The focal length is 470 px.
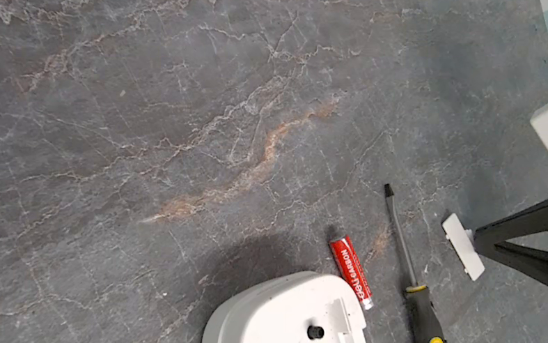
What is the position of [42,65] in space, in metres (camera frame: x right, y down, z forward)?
(-0.114, -0.049, 0.224)

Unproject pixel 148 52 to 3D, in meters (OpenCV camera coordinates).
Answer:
(-0.072, -0.063, 0.262)

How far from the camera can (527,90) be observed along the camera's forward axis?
572 mm

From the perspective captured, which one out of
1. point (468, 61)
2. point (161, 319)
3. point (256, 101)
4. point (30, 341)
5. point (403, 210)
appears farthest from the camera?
point (468, 61)

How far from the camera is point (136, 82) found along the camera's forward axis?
0.25 meters

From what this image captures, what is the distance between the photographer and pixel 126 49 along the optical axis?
10.01 inches

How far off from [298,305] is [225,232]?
58 millimetres

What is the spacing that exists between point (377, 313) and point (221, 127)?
16.5 cm

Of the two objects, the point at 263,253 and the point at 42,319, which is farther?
the point at 263,253

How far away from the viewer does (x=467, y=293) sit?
40.5 centimetres

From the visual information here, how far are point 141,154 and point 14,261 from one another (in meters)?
0.08

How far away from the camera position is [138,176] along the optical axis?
0.24 m

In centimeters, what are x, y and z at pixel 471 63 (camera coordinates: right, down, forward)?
(20.1, -10.4, 49.8)

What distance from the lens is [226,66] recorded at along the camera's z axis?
0.30 metres

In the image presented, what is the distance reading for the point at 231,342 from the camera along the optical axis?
0.22 meters

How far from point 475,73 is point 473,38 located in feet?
0.13

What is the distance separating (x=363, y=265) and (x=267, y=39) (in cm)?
16.3

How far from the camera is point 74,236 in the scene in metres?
0.21

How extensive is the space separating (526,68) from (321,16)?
13.50 inches

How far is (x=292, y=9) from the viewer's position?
346mm

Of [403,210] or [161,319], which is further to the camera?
[403,210]

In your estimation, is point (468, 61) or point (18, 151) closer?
point (18, 151)

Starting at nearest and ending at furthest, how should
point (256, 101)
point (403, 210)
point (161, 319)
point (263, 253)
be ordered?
point (161, 319) < point (263, 253) < point (256, 101) < point (403, 210)
